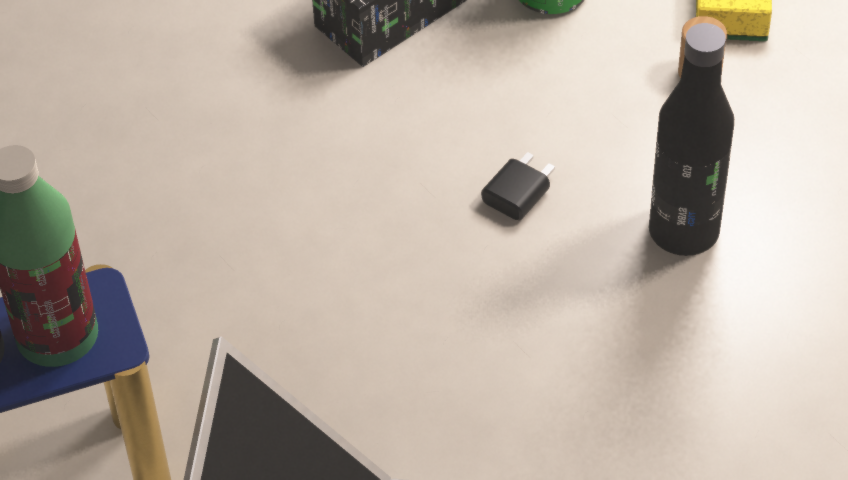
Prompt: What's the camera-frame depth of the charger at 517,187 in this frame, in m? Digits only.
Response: 1.85

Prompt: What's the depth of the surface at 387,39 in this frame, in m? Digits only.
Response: 1.96

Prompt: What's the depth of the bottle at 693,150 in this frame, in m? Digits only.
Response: 1.72

